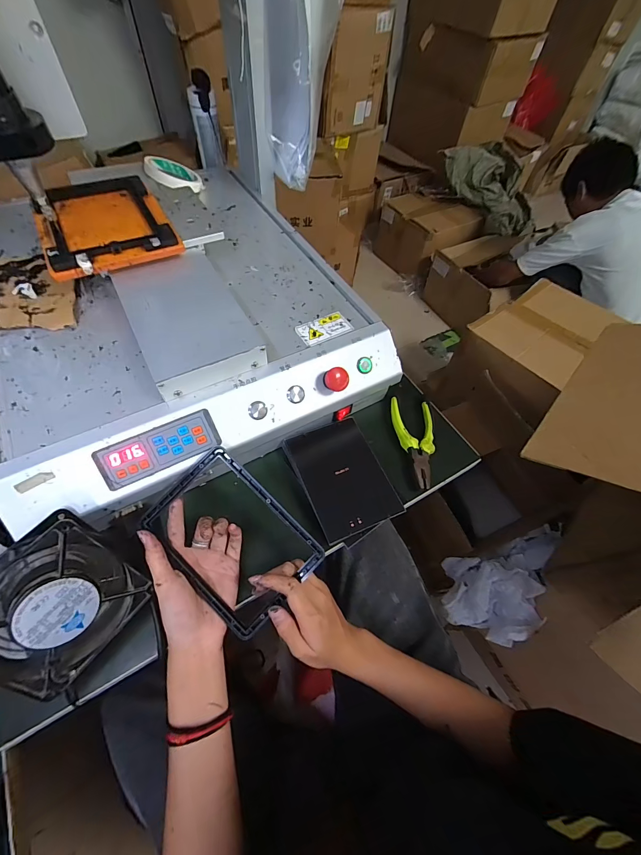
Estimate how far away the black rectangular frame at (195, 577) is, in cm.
34.7
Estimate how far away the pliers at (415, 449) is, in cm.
46.7
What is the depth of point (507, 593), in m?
0.54
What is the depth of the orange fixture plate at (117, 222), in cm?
44.0
